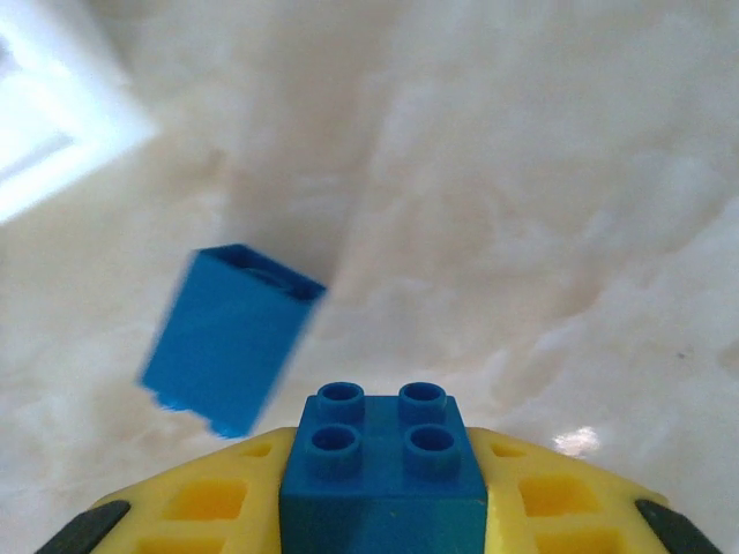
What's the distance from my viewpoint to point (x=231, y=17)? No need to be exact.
The camera is 13 cm from point (x=231, y=17).
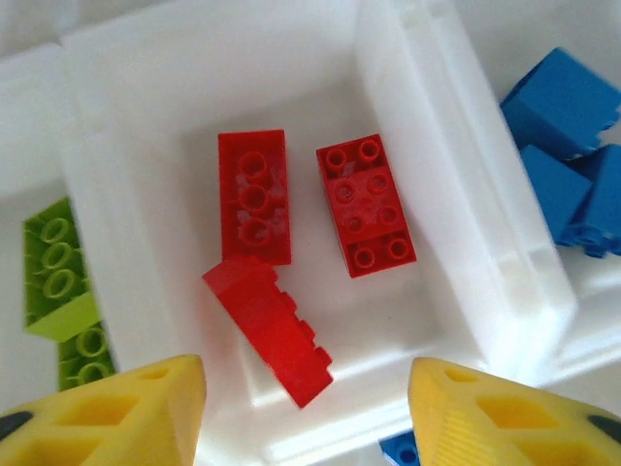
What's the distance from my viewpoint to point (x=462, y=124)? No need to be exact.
The camera is 12 cm from point (x=462, y=124).
